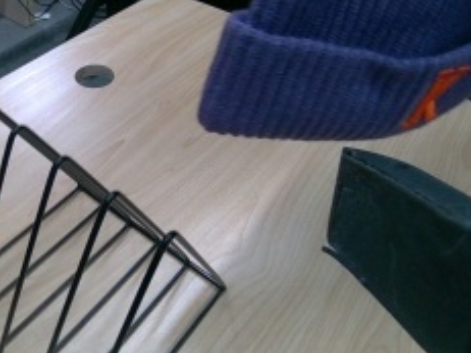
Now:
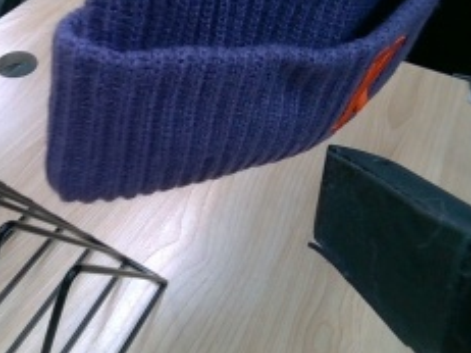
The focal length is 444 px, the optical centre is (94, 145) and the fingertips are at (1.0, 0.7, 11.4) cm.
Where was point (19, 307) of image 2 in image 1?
[85, 292]
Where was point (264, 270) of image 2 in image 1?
[321, 289]
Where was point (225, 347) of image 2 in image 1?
out of view
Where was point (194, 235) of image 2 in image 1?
[254, 248]
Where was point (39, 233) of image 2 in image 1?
[112, 225]
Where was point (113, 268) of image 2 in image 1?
[176, 267]
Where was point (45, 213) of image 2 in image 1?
[122, 204]
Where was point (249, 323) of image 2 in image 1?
[304, 336]
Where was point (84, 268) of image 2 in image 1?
[150, 263]
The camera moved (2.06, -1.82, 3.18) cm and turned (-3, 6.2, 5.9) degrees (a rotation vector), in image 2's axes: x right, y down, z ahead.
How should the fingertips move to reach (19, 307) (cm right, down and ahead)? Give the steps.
Same point in image 1: (85, 292)
Lens distortion: small
With the camera's turn undone = (85, 292) rotated by (3, -6.2, -5.9) degrees = (51, 270)
Disparity in y = 270 - 307 = -37 px
Pixels from centre = 270 - 145 = 125 px
Depth = (focal length * move down - pixels from centre * move ahead) / disparity = (444 * (-1.82) - 125 * 3.18) / (-37) = (-808.08 - 397.5) / (-37) = -1205.58 / (-37) = 32.6 cm
Right of the camera = (x - centre x) * depth / focal length = (19 - 94) * 32.6 / 444 = -5.5 cm
Down from the camera = (y - centre y) * depth / focal length = (307 - 145) * 32.6 / 444 = 11.9 cm
From the fingertips = (right, down, depth) - fingertips = (-5.5, 11.9, 32.6) - (1.0, 0.7, 11.4) = (-6.5, 11.2, 21.2) cm
Is that point where the fingertips would close? no
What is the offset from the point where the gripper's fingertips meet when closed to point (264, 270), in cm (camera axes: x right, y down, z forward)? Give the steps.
Same point in image 1: (321, 289)
Lens distortion: small
With the camera's turn undone = (321, 289) rotated by (3, -6.2, -5.9) degrees = (272, 237)
Disparity in y = 237 - 270 = -33 px
Pixels from centre = 237 - 145 = 92 px
Depth = (focal length * move down - pixels from centre * move ahead) / disparity = (444 * (-1.82) - 92 * 3.18) / (-33) = (-808.08 - 292.56) / (-33) = -1100.64 / (-33) = 33.4 cm
Right of the camera = (x - centre x) * depth / focal length = (264 - 94) * 33.4 / 444 = 12.8 cm
Down from the camera = (y - centre y) * depth / focal length = (270 - 145) * 33.4 / 444 = 9.4 cm
From the fingertips = (right, down, depth) - fingertips = (12.8, 9.4, 33.4) - (1.0, 0.7, 11.4) = (11.8, 8.7, 22.0) cm
Is that point where the fingertips would close? no
